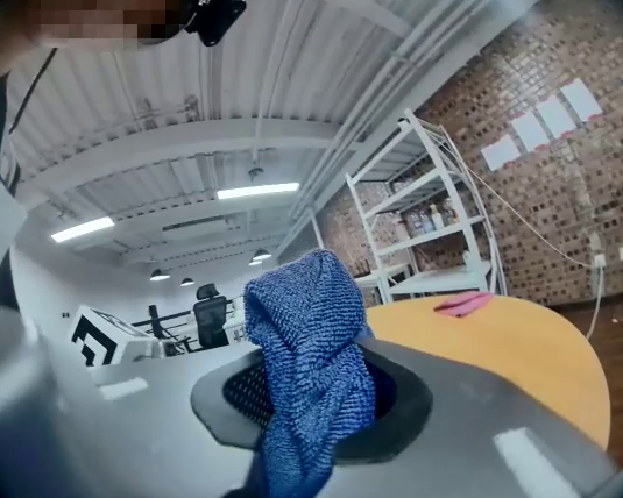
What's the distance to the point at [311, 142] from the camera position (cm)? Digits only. 210.0
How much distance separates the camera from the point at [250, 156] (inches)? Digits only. 96.8
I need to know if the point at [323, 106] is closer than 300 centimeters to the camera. yes
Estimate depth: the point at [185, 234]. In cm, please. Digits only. 353.7
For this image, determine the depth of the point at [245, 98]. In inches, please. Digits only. 59.5
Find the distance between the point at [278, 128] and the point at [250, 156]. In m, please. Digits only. 0.783
